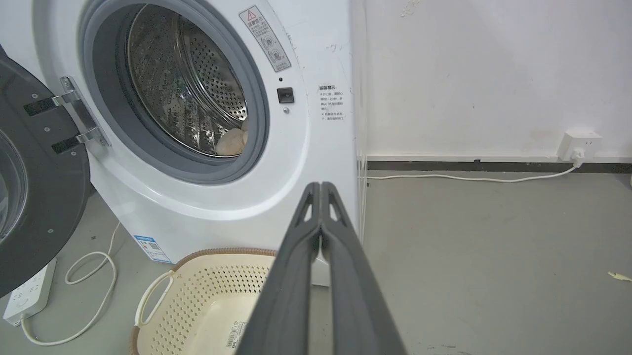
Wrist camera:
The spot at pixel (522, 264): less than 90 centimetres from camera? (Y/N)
Y
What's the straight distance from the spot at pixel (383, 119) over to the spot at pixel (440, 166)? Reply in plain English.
Just about 28.2 centimetres.
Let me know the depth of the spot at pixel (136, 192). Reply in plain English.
Close to 52.2 centimetres.
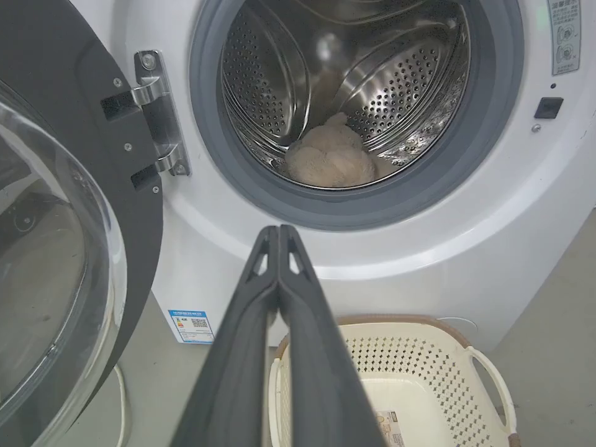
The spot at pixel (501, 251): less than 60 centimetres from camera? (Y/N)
Y
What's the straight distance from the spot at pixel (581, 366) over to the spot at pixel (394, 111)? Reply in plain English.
Just about 62.7 centimetres.
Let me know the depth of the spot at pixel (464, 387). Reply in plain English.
Close to 45.8 centimetres.
